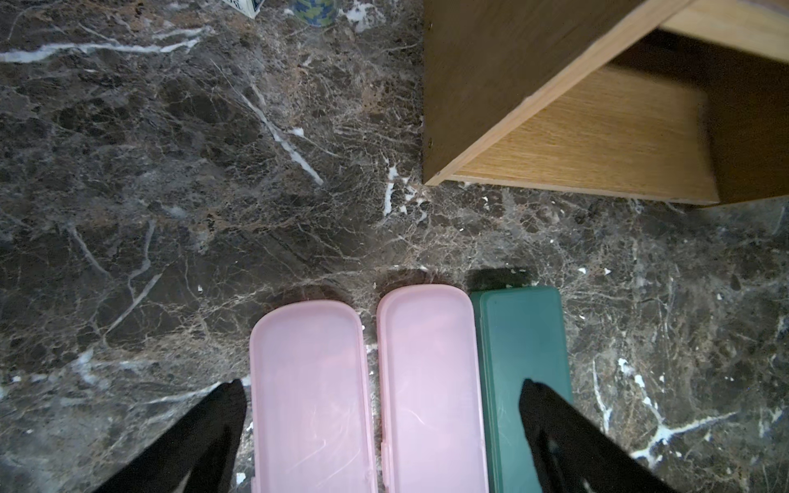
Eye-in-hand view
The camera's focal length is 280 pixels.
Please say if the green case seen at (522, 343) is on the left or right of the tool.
Right!

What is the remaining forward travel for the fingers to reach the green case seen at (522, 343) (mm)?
The green case seen at (522, 343) is 92 mm ahead.

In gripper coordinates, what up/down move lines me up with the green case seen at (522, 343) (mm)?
The up/down offset of the green case seen at (522, 343) from the tool axis, in the gripper's own frame, is 72 mm down.

